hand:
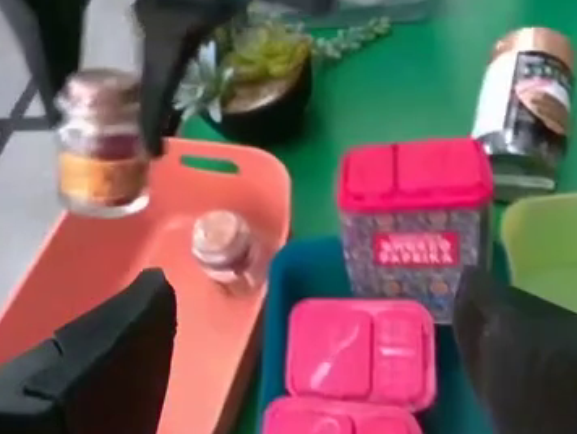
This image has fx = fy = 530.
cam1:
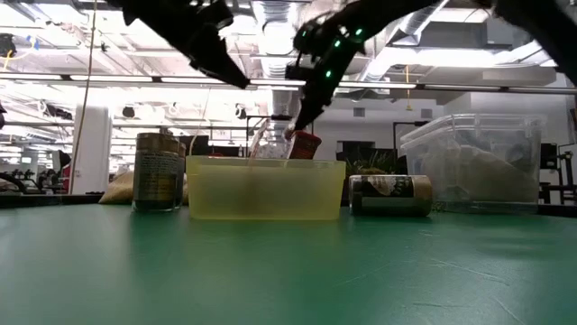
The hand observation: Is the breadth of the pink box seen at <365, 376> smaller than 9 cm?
Yes
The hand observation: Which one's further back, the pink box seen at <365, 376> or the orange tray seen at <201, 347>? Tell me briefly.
the orange tray
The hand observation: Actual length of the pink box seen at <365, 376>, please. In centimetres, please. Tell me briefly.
Around 6.6 cm long.
